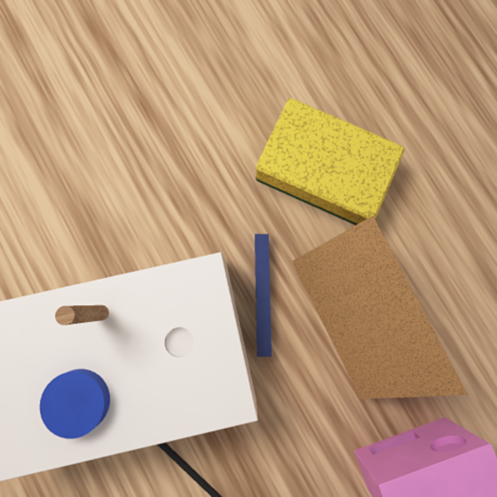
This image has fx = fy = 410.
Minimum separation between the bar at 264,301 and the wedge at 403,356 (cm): 1.9cm
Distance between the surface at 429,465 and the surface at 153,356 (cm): 19.1cm
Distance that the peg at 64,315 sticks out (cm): 5.4cm
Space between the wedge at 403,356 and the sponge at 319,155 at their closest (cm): 1.2cm
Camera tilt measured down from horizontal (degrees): 82°
